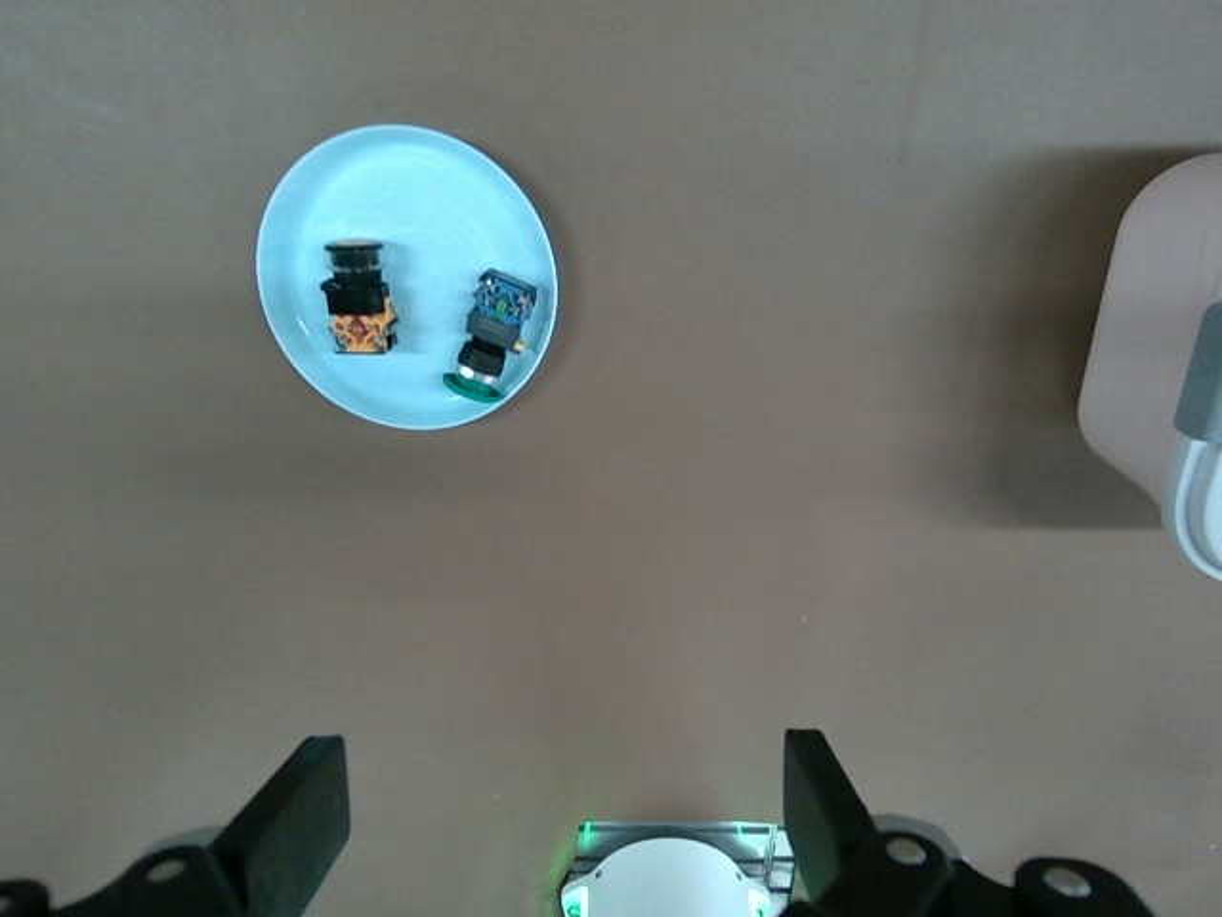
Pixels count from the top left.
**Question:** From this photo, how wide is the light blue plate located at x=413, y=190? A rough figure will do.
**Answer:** 183 millimetres.

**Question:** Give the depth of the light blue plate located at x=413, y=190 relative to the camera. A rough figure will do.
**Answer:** 446 millimetres.

